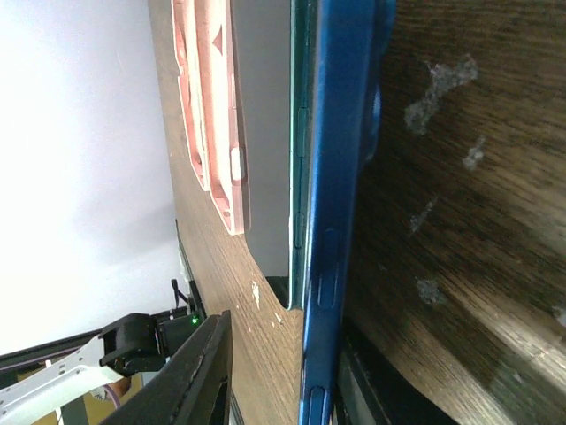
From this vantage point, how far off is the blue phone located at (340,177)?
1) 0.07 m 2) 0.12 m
1
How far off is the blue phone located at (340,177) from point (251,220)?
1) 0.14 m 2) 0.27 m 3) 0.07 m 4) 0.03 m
1
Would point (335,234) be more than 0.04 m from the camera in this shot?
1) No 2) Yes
2
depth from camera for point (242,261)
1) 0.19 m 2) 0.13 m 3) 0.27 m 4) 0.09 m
3
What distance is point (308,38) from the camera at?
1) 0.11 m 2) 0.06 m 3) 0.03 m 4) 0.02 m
1
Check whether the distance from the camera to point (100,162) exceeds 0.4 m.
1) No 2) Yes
2
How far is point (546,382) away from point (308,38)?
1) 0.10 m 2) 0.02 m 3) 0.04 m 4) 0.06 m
1
